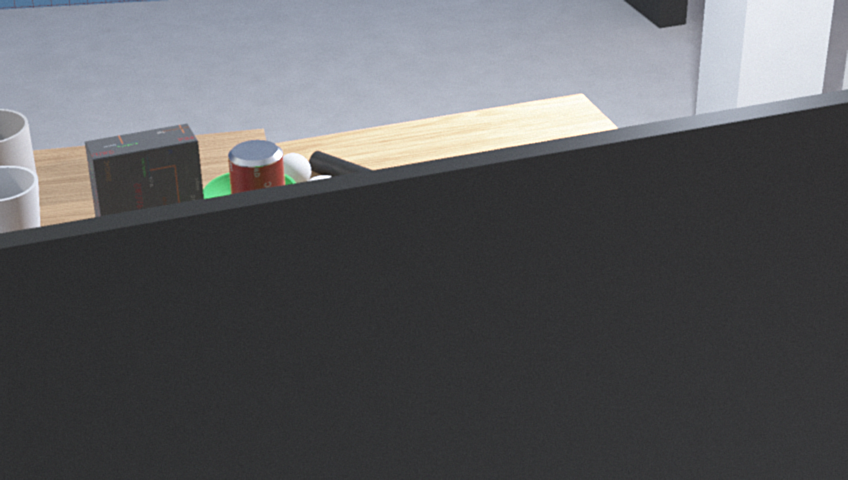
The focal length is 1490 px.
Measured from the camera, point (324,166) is 5.5 ft away.
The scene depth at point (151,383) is 3.4 ft.
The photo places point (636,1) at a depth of 13.4 ft.
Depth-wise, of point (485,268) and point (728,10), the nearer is point (485,268).
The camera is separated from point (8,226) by 4.7 ft.
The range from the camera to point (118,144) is 4.4 ft.
